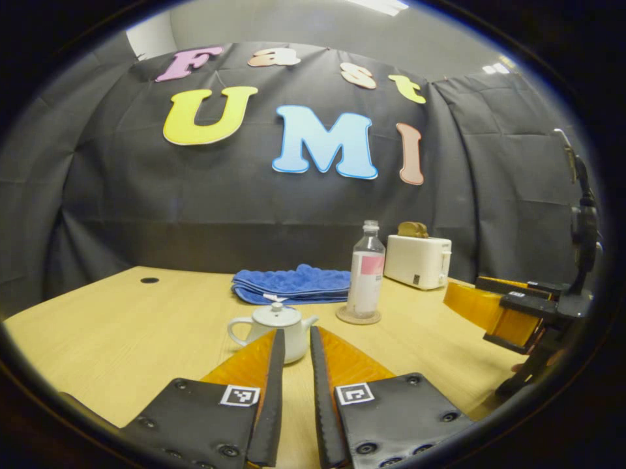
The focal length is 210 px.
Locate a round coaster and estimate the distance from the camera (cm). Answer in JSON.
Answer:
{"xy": [359, 316], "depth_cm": 36.3}

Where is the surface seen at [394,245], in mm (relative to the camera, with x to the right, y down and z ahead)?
(267, 41, 642)

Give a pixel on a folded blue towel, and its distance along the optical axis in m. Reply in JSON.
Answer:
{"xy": [293, 285], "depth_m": 0.489}

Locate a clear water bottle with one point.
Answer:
(365, 270)

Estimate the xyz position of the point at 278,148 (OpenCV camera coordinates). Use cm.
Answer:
(-10.8, -32.7, 63.3)

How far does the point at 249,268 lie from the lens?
0.63m

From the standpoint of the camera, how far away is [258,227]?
0.62 metres

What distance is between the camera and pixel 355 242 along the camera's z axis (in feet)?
2.30

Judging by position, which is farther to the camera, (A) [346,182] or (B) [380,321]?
(A) [346,182]

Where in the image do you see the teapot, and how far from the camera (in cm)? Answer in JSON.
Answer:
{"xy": [295, 327], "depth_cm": 21.1}

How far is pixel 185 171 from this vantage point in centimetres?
54.7

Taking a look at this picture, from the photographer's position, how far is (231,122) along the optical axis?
0.57 meters

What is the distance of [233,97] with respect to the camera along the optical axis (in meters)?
0.58

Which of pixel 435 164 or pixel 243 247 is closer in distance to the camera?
pixel 243 247

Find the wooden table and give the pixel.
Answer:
(124, 331)

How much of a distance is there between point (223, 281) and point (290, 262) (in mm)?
223

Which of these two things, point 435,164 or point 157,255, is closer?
point 157,255

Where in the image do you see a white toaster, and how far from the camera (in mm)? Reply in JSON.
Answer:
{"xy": [418, 261], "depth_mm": 542}

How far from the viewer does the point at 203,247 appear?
0.58 metres

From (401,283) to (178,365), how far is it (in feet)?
2.07

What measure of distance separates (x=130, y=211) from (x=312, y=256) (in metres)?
0.65

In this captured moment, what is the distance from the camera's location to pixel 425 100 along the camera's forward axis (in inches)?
27.37

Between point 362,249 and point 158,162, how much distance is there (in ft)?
2.25
